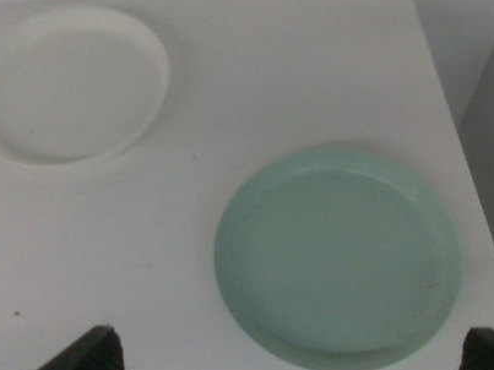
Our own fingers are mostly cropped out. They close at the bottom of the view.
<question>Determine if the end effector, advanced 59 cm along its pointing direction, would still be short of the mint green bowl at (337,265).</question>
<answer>no</answer>
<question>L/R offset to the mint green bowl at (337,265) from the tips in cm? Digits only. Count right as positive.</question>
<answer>+5.0</answer>
